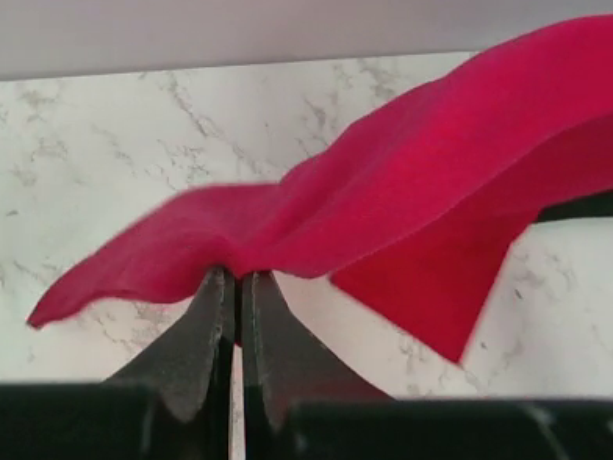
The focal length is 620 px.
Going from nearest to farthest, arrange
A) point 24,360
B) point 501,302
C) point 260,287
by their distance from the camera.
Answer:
point 260,287, point 24,360, point 501,302

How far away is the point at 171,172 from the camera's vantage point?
0.67m

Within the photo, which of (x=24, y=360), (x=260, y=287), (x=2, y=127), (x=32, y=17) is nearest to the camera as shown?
(x=260, y=287)

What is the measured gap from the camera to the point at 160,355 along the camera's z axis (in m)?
0.09

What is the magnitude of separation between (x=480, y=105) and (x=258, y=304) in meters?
0.08

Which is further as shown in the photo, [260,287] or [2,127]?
[2,127]

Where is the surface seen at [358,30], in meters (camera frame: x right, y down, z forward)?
(0.065, -0.249, 0.761)

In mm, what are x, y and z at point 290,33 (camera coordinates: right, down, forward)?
(-20, -238, 733)

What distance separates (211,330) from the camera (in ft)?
0.33

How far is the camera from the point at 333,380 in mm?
81

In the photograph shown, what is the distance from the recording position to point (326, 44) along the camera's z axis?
771 millimetres

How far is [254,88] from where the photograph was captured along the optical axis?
2.456 feet

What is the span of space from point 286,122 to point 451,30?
260 mm

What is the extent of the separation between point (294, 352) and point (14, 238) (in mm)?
589

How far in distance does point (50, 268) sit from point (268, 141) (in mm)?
284

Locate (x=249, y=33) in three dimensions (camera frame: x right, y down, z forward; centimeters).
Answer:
(-6.8, -23.3, 71.4)

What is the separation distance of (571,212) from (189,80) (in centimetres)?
48.7

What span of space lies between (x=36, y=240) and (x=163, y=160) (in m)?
0.16

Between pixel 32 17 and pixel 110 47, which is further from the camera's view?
pixel 110 47

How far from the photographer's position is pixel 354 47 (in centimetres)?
78.9

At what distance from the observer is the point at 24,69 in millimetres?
667

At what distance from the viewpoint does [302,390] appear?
7.7 centimetres

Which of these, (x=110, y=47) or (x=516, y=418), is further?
(x=110, y=47)
